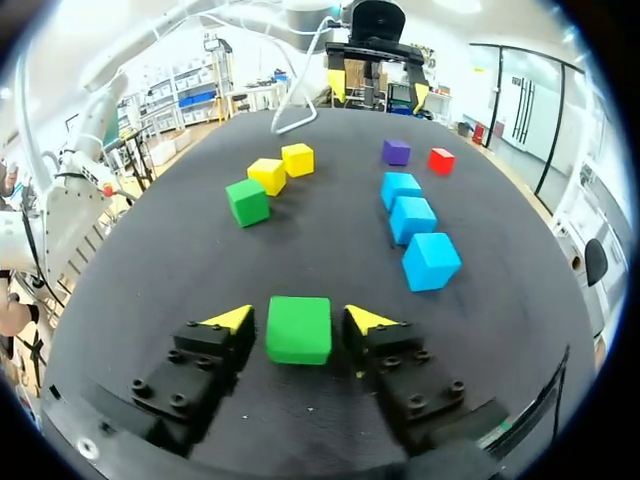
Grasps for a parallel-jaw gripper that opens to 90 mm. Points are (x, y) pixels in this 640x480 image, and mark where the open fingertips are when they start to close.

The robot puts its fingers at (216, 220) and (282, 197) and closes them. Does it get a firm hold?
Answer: Yes

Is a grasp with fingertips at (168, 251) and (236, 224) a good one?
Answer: No

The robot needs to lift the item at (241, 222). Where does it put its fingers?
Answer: [[223, 219], [273, 198]]

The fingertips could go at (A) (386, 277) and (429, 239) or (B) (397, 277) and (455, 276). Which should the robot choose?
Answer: B

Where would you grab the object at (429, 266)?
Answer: [[397, 251], [455, 283]]

